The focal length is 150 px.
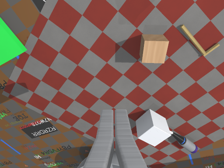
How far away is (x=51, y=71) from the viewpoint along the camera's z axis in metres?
0.237

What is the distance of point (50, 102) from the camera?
10.79 inches

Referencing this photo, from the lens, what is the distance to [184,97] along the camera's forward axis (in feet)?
0.832

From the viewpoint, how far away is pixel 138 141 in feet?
1.070

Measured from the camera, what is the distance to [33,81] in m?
0.250

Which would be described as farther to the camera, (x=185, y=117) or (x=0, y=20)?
(x=185, y=117)

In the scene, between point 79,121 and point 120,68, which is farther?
point 79,121

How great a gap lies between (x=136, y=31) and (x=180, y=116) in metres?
0.182

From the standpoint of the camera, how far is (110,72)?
9.21 inches

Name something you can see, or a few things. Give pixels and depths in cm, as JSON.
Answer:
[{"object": "marker", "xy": [185, 142], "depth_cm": 29.4}, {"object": "cube", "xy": [152, 128], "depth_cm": 24.2}, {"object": "block", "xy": [153, 48], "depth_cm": 18.0}, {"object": "hex key", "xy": [196, 43], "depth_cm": 19.8}]

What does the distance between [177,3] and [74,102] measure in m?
0.218

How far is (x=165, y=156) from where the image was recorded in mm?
352

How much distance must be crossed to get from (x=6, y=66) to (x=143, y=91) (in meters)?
0.226

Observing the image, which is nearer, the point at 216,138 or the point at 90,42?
the point at 90,42

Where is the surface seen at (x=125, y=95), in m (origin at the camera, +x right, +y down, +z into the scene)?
(0.023, 0.020, 0.258)

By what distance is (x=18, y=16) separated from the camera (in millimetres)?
194

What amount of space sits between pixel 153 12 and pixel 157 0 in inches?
0.54

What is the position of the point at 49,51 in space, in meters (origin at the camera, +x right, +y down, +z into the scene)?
(-0.092, -0.048, 0.219)
